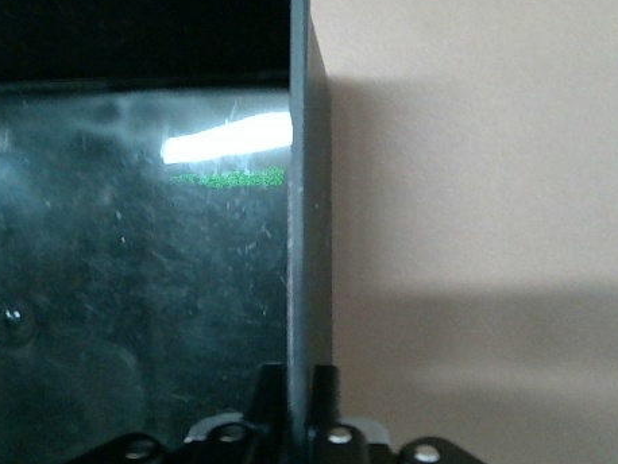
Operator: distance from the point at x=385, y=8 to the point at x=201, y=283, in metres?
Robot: 0.146
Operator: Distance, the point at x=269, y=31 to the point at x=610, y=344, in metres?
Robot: 0.183
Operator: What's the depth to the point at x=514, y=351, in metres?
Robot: 0.218
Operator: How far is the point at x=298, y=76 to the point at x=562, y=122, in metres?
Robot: 0.140
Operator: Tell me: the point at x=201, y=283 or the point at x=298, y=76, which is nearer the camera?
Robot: point at x=298, y=76
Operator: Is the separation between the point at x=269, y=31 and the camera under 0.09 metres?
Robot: no
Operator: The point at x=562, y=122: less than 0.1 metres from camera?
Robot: no
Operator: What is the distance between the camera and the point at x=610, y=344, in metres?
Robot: 0.210
